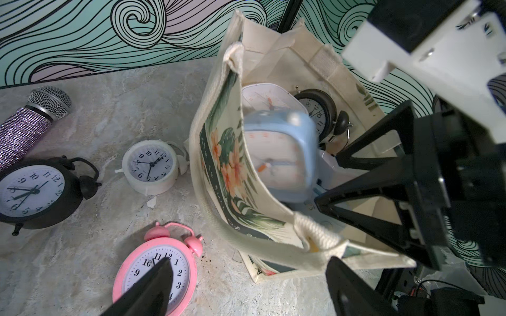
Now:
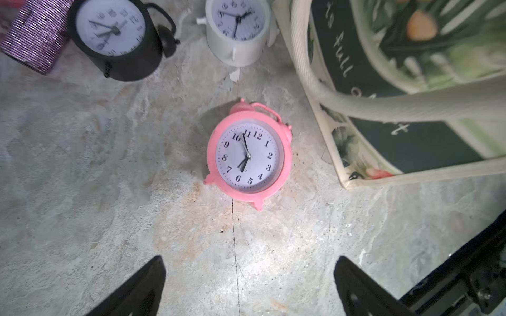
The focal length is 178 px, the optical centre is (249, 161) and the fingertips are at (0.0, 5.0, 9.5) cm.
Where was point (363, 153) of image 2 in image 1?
[254, 256]
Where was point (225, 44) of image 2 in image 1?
[139, 185]
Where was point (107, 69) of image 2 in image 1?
[16, 228]
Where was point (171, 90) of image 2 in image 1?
[88, 227]
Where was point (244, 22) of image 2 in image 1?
[157, 165]
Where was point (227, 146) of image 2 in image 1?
[137, 273]
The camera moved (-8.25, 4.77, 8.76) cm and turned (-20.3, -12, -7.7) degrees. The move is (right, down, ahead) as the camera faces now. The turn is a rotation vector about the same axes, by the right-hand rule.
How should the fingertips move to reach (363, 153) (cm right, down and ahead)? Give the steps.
Same point in image 1: (254, 256)
Lens distortion: small
With the camera's turn undone = (254, 256) rotated by (20.3, 12, 7.7) degrees = (282, 189)
Parallax in x = 282 - 363 = -81 px
Pixels from centre = 282 - 249 = 33 px
Depth = (focal length * move right - pixels from centre * move ahead) / parallax = (178 * (-8.25) - 33 * 8.76) / (-81) = (-1468.5 - 289.08) / (-81) = -1757.58 / (-81) = 21.7 cm
Right of the camera = (x - centre x) * depth / focal length = (363 - 249) * 21.7 / 178 = 13.9 cm
Down from the camera = (y - centre y) * depth / focal length = (153 - 161) * 21.7 / 178 = -1.0 cm
From the fingertips = (right, down, depth) - fingertips = (13.9, -1.0, 21.7) - (0.0, 5.0, 9.5) = (13.9, -6.0, 12.2) cm
Between the fingers? no
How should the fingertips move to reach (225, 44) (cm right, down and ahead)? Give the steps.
Same point in image 1: (139, 185)
Lens distortion: small, but non-square pixels can throw off triangulation
Depth ~ 22.8 cm
Right of the camera ~ -3.1 cm
Down from the camera ~ -14.1 cm
From the fingertips = (right, down, depth) - fingertips = (-3.1, -14.1, 22.8) - (0.0, 5.0, 9.5) = (-3.1, -19.1, 13.3) cm
Between the fingers? no
